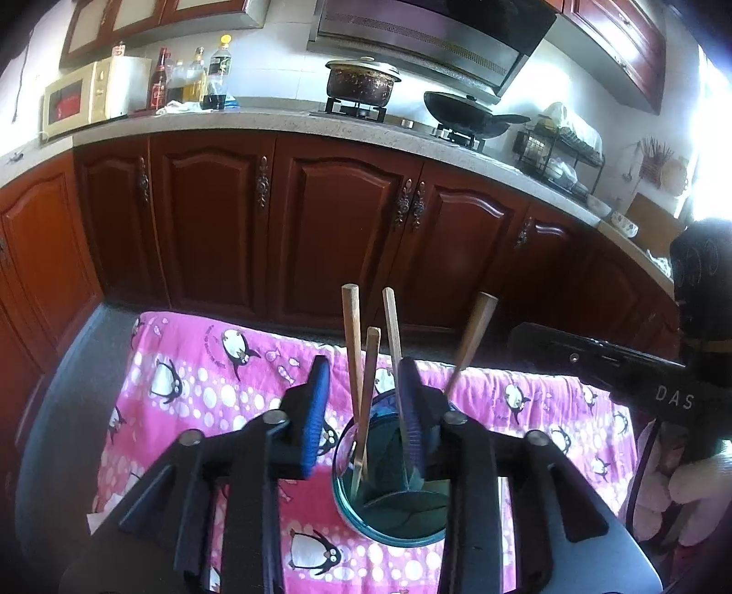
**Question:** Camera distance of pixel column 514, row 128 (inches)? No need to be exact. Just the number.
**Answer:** 42

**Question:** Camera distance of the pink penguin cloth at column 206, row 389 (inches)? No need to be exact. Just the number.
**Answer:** 11

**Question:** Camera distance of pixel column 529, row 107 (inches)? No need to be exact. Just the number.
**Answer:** 38

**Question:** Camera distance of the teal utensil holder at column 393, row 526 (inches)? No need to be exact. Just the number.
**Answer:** 6

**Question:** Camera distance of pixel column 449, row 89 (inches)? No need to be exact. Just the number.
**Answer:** 38

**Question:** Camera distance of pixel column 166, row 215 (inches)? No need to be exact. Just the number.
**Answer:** 27

